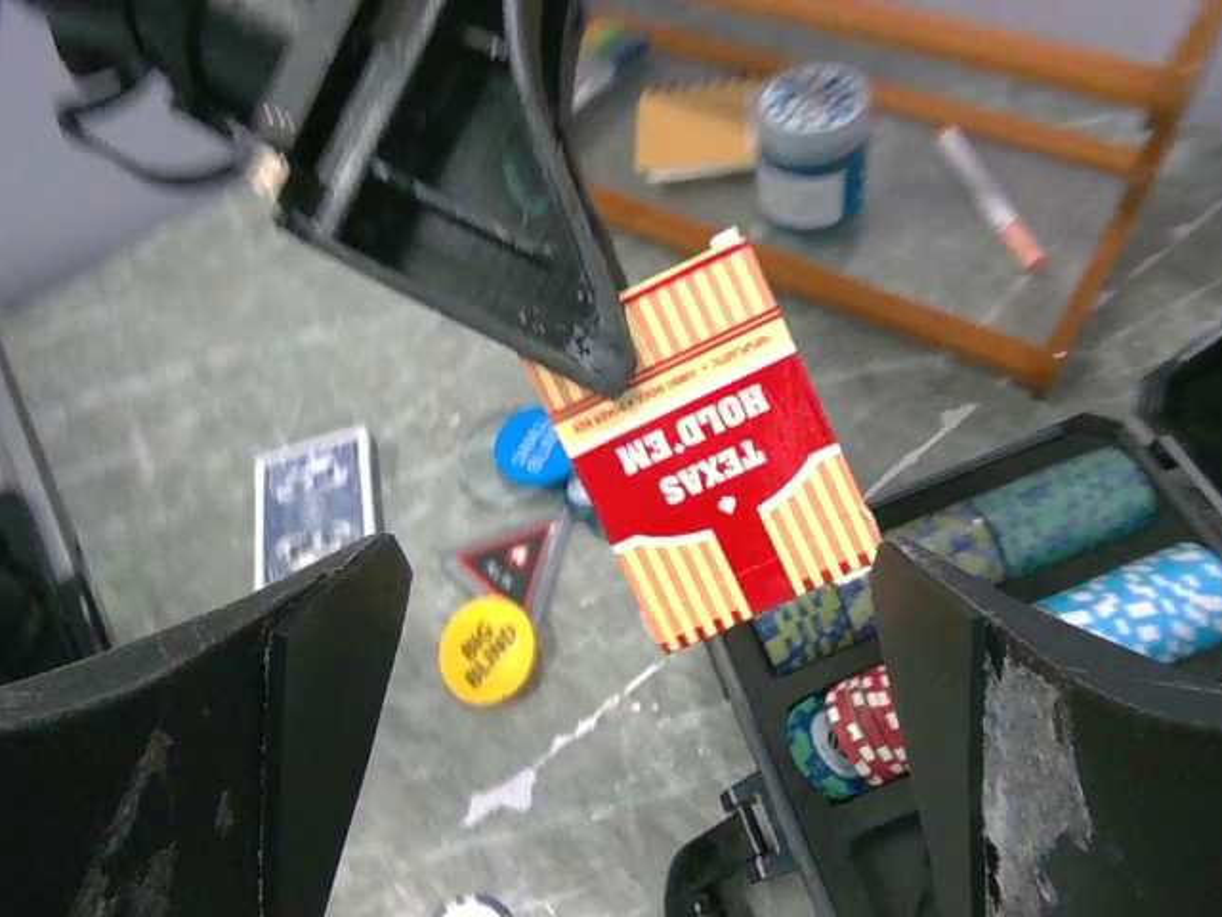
- So which is further, the blue-backed card deck at x=314, y=472 or the red card deck at x=707, y=459?
- The blue-backed card deck.
- How far do you reckon the blue disc at x=527, y=449 is from the yellow disc at x=489, y=639, in inches?
- 4.1 in.
- Give me the width of the red card deck at x=707, y=459, please. (Unit: inches)
- 2.5 in.
- Report the longest visible dimension of the red card deck at x=707, y=459. (Unit: inches)
- 3.5 in.
